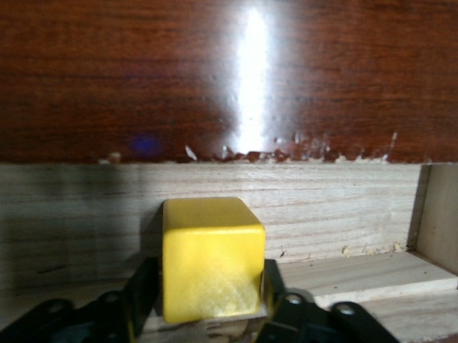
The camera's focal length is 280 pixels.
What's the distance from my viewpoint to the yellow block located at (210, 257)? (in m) 0.132 m.
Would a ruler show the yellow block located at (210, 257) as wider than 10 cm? No.
